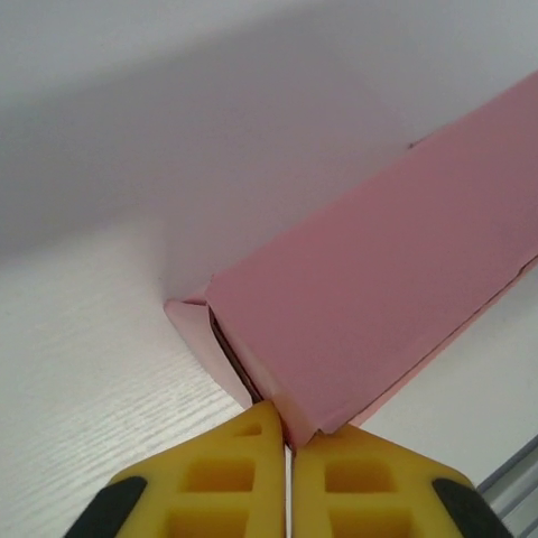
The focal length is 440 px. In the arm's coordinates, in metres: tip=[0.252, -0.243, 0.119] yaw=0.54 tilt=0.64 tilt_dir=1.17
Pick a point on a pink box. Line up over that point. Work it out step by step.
Pink box: pixel (416, 258)
Where the gripper would land: (174, 336)
Gap right in the picture: about 0.023 m
Gap up in the picture: about 0.038 m
Picture right, in the arm's axes = (cos(yaw), sin(yaw)) = (cos(0.54), sin(0.54)) = (0.858, 0.514)
Picture up, in the arm's axes = (-sin(yaw), cos(yaw)) = (-0.514, 0.858)
Move = gap right * picture right + gap up * picture up = 0.023 * (0.858, 0.514) + 0.038 * (-0.514, 0.858) = (0.000, 0.044) m
New position = tip + move = (0.252, -0.243) + (0.000, 0.044) = (0.252, -0.199) m
Distance to move = sqrt(0.000^2 + 0.044^2) = 0.044 m
Already lined up (within 0.02 m)? 0.044 >= 0.02, so no
